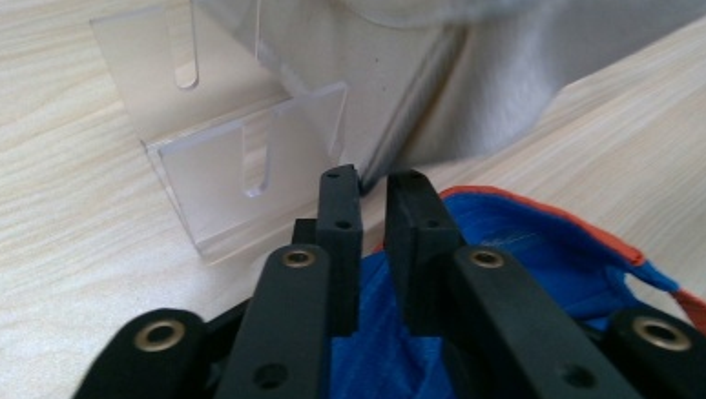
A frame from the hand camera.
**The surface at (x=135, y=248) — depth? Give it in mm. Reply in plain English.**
Depth: 162 millimeters.

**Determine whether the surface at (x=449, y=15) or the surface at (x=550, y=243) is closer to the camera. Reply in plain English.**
the surface at (x=449, y=15)

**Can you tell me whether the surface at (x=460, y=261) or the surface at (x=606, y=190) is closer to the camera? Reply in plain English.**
The surface at (x=460, y=261) is closer to the camera.

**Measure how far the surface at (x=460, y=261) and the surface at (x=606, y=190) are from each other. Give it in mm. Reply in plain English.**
~192 millimeters

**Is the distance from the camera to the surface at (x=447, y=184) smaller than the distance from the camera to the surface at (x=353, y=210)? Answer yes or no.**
No.

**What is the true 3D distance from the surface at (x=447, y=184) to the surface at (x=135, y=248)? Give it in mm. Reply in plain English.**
Around 149 millimeters.

